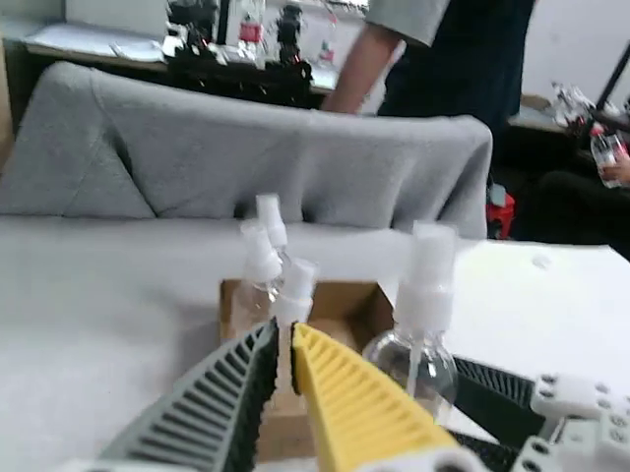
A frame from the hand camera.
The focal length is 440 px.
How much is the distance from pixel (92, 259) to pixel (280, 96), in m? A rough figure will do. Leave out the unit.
0.9

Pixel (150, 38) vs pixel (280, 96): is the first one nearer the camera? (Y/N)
N.

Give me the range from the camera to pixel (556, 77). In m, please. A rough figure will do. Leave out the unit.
2.3

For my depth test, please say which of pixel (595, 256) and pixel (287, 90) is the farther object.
pixel (287, 90)

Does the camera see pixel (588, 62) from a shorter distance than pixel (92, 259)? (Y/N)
N.

